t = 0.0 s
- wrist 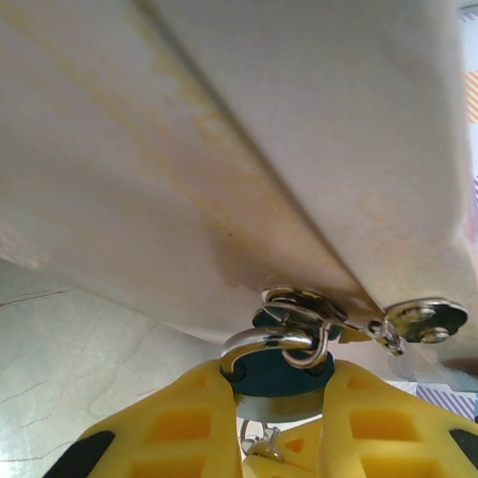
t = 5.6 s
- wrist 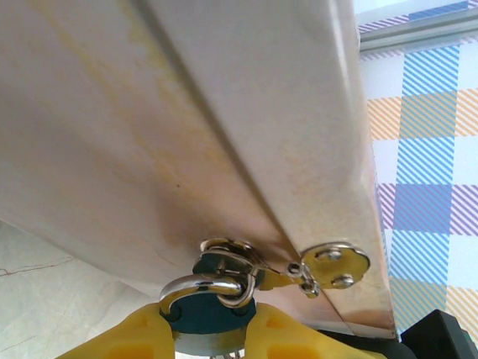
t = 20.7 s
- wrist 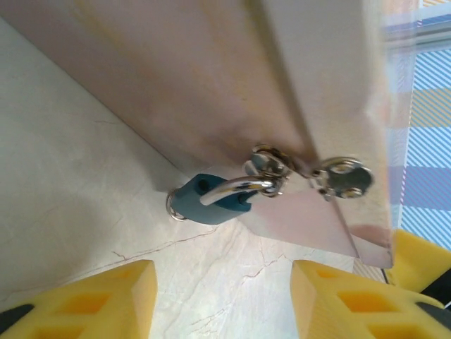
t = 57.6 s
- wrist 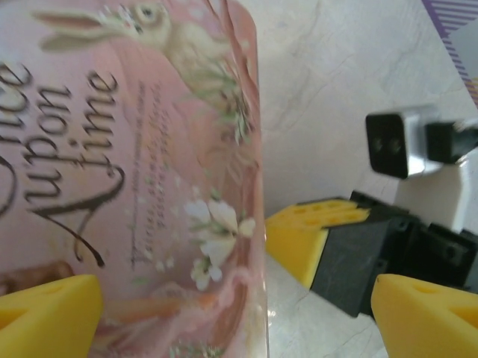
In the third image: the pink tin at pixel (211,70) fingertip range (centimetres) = 6.5
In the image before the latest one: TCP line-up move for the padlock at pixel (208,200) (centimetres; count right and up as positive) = [-0.5, 2.1]
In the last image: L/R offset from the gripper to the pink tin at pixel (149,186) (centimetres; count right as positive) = -3.4
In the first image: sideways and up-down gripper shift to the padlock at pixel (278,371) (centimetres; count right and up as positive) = [-0.1, 1.0]
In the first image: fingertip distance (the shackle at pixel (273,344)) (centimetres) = 2.3
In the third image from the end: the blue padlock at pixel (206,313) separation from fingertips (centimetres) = 1.3
